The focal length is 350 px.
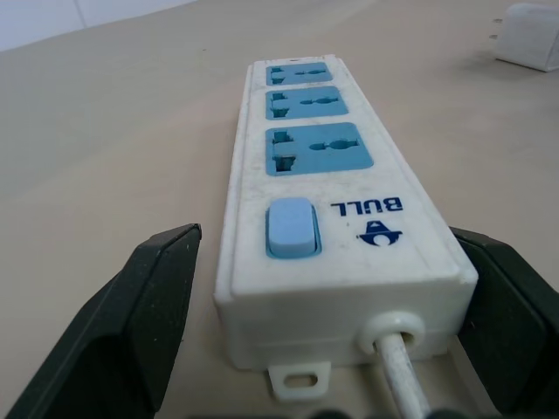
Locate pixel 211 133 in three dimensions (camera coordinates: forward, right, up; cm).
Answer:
(18.9, -3.7, 4.2)

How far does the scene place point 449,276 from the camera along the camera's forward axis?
6.6 centimetres

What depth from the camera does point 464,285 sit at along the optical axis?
0.067 m

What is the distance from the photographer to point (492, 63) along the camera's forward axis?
246mm

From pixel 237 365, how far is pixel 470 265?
5.5 cm

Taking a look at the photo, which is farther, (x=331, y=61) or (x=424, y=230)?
(x=331, y=61)

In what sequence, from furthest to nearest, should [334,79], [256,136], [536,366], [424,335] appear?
[334,79] > [256,136] > [424,335] > [536,366]

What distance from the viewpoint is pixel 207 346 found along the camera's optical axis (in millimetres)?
87

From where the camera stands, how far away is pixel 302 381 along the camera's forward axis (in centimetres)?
8.0

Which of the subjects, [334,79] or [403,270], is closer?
[403,270]

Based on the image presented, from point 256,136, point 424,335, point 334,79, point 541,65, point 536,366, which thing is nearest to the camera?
point 536,366

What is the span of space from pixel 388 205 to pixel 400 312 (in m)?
0.025

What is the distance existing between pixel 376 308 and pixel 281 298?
0.067ft

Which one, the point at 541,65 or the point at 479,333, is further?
the point at 541,65

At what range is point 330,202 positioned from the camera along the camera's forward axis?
0.085 metres

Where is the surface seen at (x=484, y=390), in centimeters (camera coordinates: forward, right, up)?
(7.7, 4.6, -4.1)

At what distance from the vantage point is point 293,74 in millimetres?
166

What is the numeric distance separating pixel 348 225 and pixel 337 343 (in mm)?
27

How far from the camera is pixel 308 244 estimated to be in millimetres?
72

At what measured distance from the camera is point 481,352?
0.073m

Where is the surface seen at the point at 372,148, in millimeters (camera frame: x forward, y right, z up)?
(105, 28, 19)

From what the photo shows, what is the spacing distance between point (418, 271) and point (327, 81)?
4.43 inches
